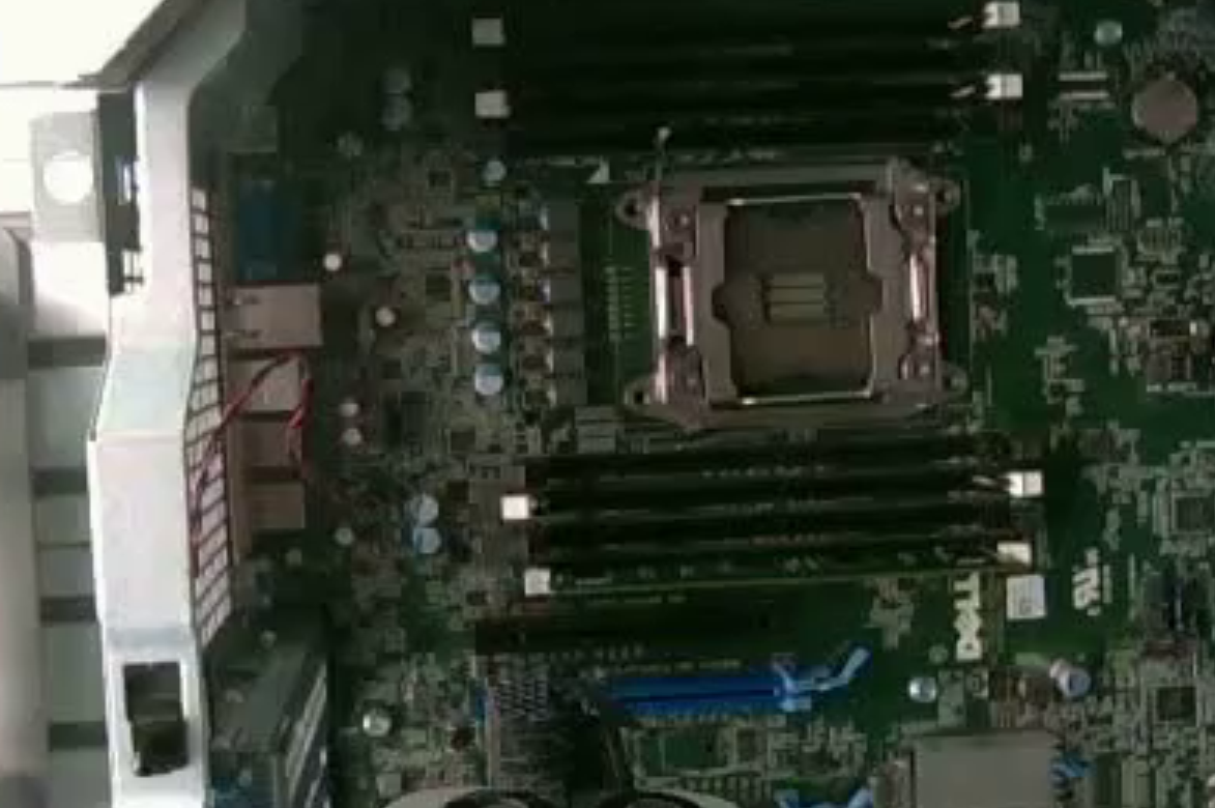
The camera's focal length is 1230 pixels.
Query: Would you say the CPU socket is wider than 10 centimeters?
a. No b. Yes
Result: a
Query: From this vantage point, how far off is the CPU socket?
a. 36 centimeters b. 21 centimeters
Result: a
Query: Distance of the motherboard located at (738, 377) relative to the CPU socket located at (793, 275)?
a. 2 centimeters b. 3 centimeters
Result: b
